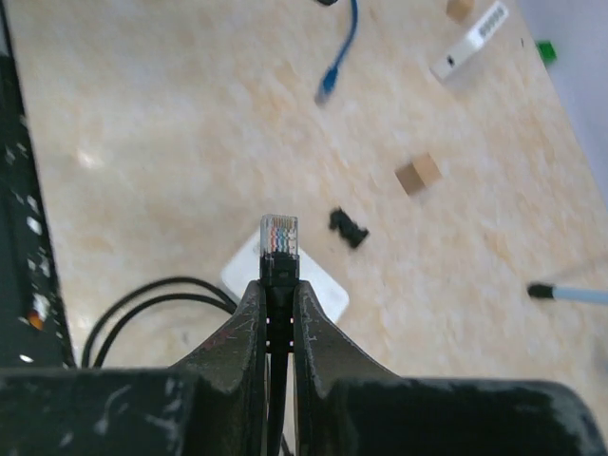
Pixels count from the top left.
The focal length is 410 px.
Query: how much behind point (545, 438) is point (581, 201)
(in cm) Digits only.
Result: 55.8
Query: Which one is closer up, point (577, 23) or point (503, 217)?
Result: point (503, 217)
Query: Is point (475, 79) nearer to the camera than point (213, 343), or the other way round?
Result: point (213, 343)
Query: If I'm looking through this camera, how far away is point (0, 119) in cm? Digits only.
Result: 30.9
Query: What is the direct line distance between point (581, 201) and point (0, 119) in cm? Digits only.
Result: 69.1
Query: Say how far point (475, 79) is from point (577, 23). (in cm) Digits only.
Result: 21.9
